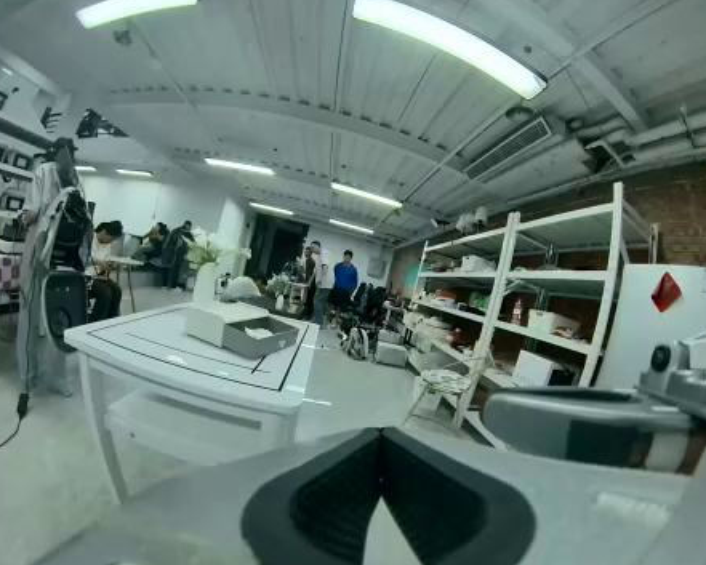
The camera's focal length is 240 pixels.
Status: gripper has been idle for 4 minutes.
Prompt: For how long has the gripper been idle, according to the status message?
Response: The gripper has been idle for 4 minutes.

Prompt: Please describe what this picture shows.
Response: The picture shows a busy indoor workspace with white furniture, shelving along a brick wall, and several people in the background beneath bright ceiling lights.

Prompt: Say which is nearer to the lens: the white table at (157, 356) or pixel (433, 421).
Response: The white table at (157, 356).

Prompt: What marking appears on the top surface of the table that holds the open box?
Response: Dark lines near its edges.

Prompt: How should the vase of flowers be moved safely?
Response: Gently, held upright by the vase.

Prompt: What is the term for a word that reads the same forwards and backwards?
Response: A palindrome.

